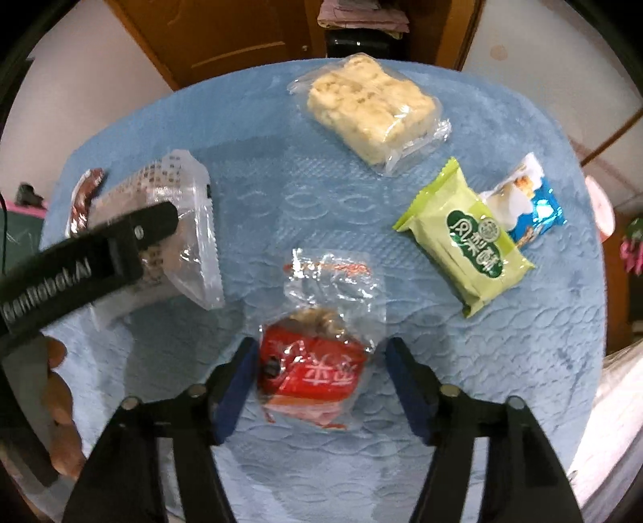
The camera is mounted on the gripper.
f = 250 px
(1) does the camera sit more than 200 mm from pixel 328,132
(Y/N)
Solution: N
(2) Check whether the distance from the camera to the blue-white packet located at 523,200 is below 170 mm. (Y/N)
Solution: Y
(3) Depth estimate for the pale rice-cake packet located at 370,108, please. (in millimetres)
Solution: 106 mm
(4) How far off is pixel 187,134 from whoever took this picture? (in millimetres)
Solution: 145 mm
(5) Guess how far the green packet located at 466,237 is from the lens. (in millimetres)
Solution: 98 mm
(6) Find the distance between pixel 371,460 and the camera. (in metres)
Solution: 0.106 m
